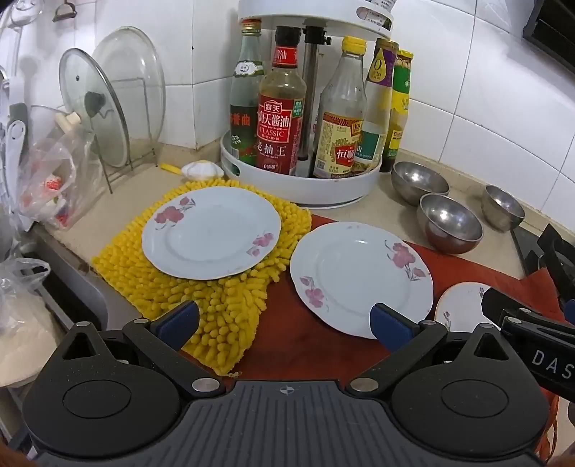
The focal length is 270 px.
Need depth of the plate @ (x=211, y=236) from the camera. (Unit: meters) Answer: 0.320 meters
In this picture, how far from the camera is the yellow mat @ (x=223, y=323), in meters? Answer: 0.234 meters
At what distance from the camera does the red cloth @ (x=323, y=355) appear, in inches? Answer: 9.1 inches
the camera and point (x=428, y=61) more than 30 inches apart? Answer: no
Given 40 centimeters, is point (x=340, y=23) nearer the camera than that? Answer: yes
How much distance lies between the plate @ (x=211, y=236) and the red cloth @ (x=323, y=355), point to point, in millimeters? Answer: 190 millimeters
